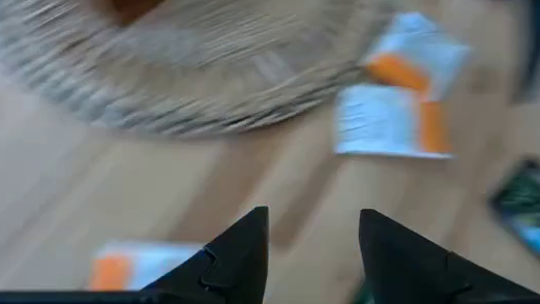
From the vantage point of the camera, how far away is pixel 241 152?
253mm

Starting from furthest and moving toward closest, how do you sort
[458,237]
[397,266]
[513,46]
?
[513,46]
[458,237]
[397,266]

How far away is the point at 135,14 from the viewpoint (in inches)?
11.68

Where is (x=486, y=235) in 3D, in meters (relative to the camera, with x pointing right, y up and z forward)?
(0.158, -0.060, 0.231)

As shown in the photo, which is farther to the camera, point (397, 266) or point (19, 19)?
point (19, 19)

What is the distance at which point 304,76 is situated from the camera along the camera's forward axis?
0.917 ft

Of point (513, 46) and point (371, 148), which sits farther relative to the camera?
point (513, 46)

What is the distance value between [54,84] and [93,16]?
0.235 feet

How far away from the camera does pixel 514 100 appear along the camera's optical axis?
0.281 metres

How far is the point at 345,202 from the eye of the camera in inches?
9.40

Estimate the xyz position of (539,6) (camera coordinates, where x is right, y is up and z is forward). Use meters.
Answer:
(0.151, 0.081, 0.181)

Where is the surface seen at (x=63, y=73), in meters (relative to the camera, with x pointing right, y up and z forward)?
(-0.161, 0.061, 0.272)

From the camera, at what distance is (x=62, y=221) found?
0.229 meters

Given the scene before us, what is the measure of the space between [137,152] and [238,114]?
0.079m

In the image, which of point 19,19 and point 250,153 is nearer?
point 250,153

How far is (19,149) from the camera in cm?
25.0

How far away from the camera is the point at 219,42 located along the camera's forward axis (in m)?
0.291

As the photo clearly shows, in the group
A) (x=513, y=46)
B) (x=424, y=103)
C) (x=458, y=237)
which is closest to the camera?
(x=458, y=237)

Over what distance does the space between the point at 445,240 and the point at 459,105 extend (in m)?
0.119

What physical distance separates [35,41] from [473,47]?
1.245 feet

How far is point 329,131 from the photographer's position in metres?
0.262

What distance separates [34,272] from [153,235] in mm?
74

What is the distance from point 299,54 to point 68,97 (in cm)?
18.5
